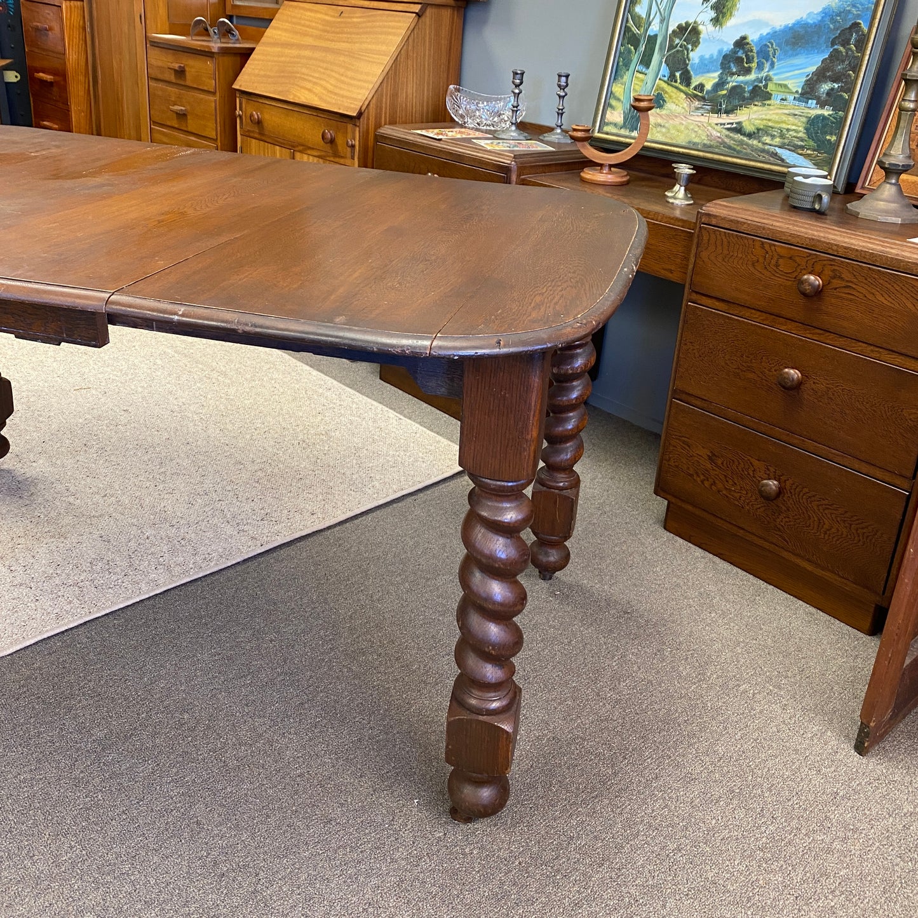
Input: Which is nearest the camera out of the cut crystal bowl and the barley twist table leg seen at (561, 457)? Answer in a sentence.
Output: The closer one is the barley twist table leg.
Input: How wide does the hand have to open to take the dark stained wood leg seen at (494, 575)? Tell me briefly.
Output: 0.09 meters, roughly.
Input: Give the 3D distance separating the cut crystal bowl seen at (481, 108) and the pewter candlestick seen at (560, 110). Answer in a sentence.
Output: That's roughly 0.29 meters.
Input: Order the wooden candelabra and the dark stained wood leg seen at (494, 575) by distance to the camera: which is closest? Answer in a sentence.
Output: I'd say the dark stained wood leg.
Input: Tell me the actual length of the wooden candelabra. Tell me briefly.
Output: Approximately 0.27 meters.
Input: What would a ruler say the dark stained wood leg seen at (494, 575) is, lengthwise? Tell me briefly.
Output: Somewhere around 0.77 meters.
